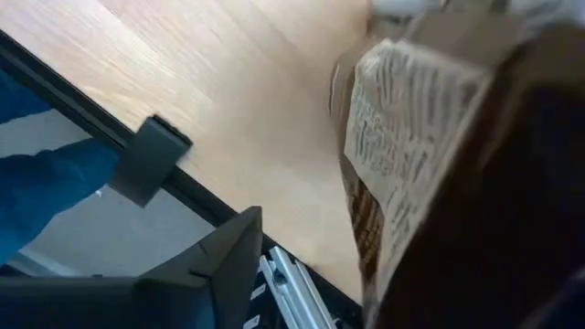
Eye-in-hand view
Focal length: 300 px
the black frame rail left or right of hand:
Left.
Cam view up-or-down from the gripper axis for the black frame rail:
Up.
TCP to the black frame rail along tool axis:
0.055 m.
